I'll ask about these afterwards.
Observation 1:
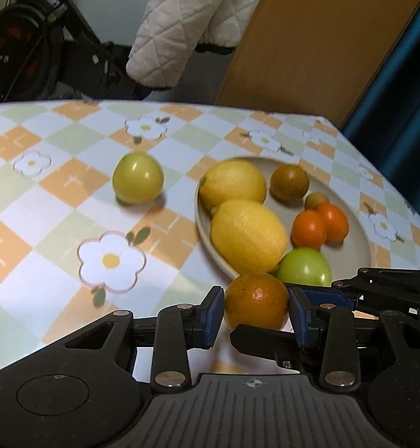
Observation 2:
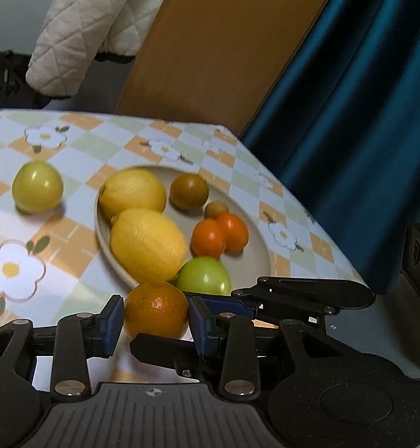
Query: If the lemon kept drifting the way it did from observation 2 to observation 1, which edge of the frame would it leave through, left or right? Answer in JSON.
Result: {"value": "right"}
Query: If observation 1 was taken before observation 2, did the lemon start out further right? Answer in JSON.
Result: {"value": "yes"}
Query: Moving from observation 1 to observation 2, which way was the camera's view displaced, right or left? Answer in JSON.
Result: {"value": "right"}
